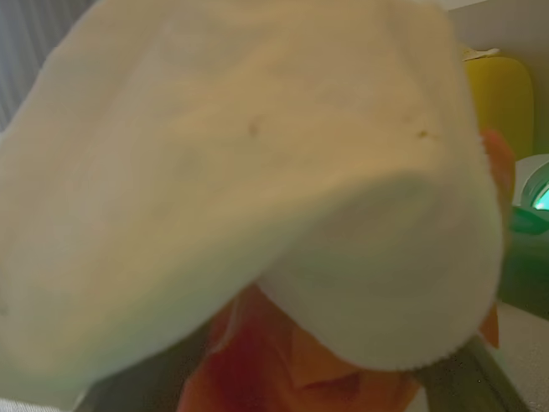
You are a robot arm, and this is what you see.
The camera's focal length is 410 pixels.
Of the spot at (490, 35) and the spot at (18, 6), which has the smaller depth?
the spot at (490, 35)

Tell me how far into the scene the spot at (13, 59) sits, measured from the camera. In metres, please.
roughly 3.06 m

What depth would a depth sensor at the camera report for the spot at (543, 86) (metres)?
roughly 1.31 m

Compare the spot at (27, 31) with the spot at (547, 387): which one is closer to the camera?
the spot at (547, 387)

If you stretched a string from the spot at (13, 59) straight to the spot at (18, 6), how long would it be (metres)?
roughly 0.38 m

